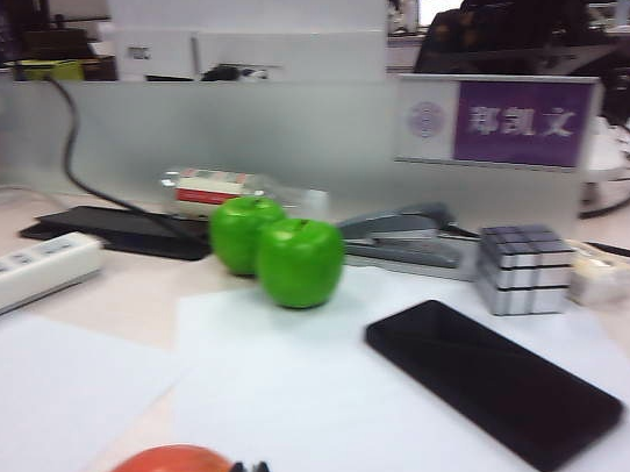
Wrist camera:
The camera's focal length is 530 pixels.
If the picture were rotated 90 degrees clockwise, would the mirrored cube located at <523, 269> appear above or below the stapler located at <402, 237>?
Below.
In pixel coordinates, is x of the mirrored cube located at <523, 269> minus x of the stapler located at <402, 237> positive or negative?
Positive.
